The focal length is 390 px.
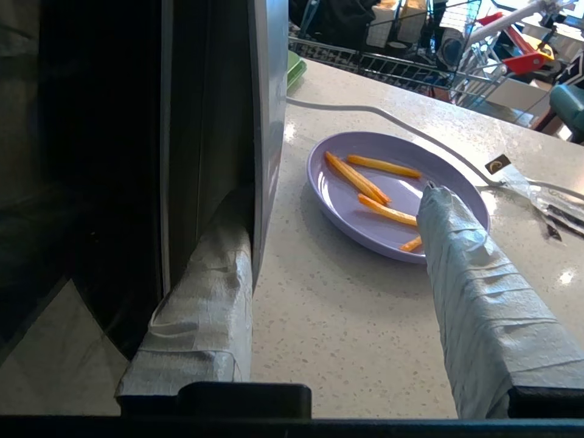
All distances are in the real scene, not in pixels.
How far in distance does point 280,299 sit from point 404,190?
21.9 centimetres

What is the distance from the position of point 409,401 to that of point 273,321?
11.1 cm

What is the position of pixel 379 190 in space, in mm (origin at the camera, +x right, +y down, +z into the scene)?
(95, -32, 424)

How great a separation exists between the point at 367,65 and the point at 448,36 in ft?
0.731

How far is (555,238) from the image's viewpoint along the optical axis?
45.4 cm

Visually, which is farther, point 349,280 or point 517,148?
point 517,148

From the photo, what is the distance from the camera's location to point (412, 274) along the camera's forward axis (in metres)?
0.358

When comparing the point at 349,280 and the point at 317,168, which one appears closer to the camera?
the point at 349,280

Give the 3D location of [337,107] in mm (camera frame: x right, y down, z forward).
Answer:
(55, -135, 477)

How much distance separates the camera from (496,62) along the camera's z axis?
1.057m

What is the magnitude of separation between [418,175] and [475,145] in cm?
17.6

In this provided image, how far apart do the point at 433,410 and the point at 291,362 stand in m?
0.105

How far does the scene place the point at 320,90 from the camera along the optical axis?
1.952 feet

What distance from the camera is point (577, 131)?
163.7 centimetres

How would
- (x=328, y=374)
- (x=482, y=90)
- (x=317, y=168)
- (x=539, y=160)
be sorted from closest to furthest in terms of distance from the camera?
(x=328, y=374), (x=317, y=168), (x=539, y=160), (x=482, y=90)

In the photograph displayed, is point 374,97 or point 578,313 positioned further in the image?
point 374,97

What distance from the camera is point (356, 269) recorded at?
347 mm

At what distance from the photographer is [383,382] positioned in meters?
0.275

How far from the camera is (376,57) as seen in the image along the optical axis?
3.543 feet

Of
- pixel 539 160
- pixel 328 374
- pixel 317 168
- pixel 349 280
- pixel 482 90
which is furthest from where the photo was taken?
pixel 482 90

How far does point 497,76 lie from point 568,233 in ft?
2.293

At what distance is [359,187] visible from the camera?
0.427 metres

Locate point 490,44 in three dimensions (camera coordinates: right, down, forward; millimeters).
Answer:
(578, -511, 1115)
